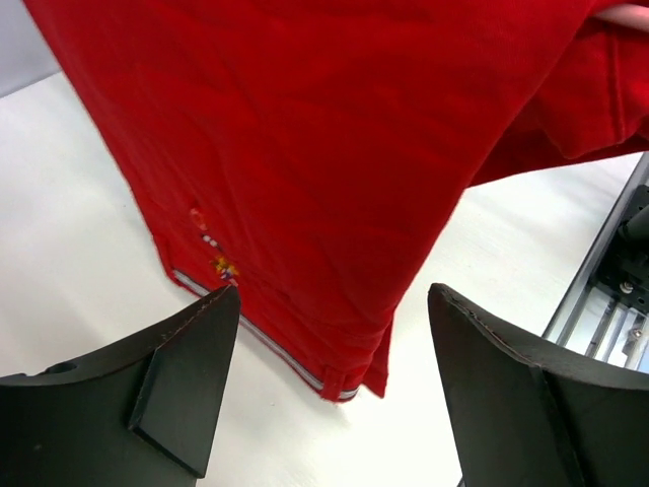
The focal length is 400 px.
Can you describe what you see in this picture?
A piece of red fabric hangs over a white surface between two dark gripper fingers, with some metal parts visible at the right edge.
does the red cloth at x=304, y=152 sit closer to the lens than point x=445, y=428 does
yes
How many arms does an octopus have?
Eight arms
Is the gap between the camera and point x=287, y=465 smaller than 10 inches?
no
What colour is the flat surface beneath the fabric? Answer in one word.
White
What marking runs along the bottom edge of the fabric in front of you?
A pale grey stripe runs along its bottom edge.
